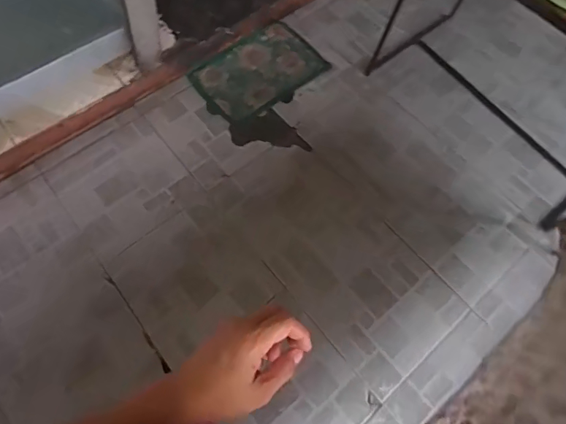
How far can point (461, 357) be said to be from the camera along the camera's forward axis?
1340mm

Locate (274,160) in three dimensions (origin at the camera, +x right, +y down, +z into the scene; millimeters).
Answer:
(-35, -183, 1507)

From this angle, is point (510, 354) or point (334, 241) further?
point (334, 241)

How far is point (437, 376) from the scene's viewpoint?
1321 mm

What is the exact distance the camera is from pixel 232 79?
63.29 inches

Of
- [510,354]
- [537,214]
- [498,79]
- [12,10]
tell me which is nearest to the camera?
[510,354]

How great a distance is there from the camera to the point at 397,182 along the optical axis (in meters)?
1.544

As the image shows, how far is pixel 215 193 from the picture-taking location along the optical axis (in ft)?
4.741

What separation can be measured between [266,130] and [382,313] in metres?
0.702

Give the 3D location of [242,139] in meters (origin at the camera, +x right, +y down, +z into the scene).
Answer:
(-0.148, -0.261, 1.531)

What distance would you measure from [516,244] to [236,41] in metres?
1.184

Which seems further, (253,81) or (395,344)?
(253,81)

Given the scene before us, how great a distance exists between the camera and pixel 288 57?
1655 millimetres

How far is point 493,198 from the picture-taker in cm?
157.1

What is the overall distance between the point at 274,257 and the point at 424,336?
48.7cm

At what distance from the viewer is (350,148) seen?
5.124 ft

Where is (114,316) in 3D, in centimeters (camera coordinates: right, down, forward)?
(-50.0, 30.2, 130.2)

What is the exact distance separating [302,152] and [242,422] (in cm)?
83.6

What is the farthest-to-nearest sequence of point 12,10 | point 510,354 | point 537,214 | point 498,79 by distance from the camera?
point 498,79 → point 537,214 → point 12,10 → point 510,354

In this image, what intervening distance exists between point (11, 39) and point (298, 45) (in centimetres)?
103.4

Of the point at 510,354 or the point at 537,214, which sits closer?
the point at 510,354

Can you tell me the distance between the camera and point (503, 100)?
1.751m

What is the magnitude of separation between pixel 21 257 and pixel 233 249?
646mm
